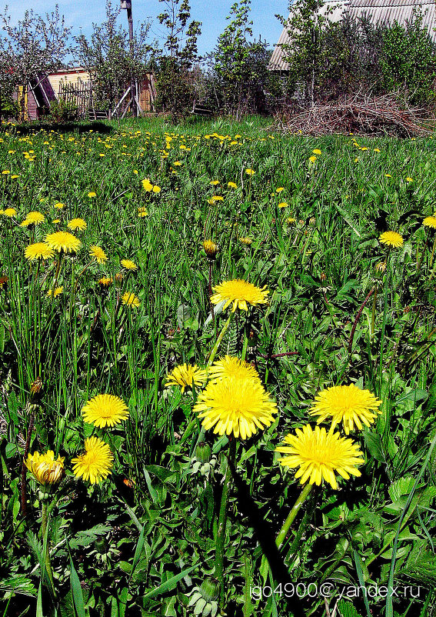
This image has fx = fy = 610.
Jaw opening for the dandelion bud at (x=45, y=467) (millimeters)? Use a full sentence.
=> Side to side, the width of the dandelion bud at (x=45, y=467) is about 22mm.
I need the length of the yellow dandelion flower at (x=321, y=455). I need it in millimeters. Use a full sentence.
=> Taking its longest dimension, the yellow dandelion flower at (x=321, y=455) measures about 47mm.
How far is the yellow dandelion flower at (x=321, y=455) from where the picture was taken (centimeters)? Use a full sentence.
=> From the viewpoint of this photo, the yellow dandelion flower at (x=321, y=455) is 32.4cm away.
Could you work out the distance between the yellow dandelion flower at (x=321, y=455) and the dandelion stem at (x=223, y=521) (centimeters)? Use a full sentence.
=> Between the yellow dandelion flower at (x=321, y=455) and the dandelion stem at (x=223, y=521), the distance is 6.4cm.
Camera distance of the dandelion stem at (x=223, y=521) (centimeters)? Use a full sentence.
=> From the viewpoint of this photo, the dandelion stem at (x=223, y=521) is 33.0cm away.
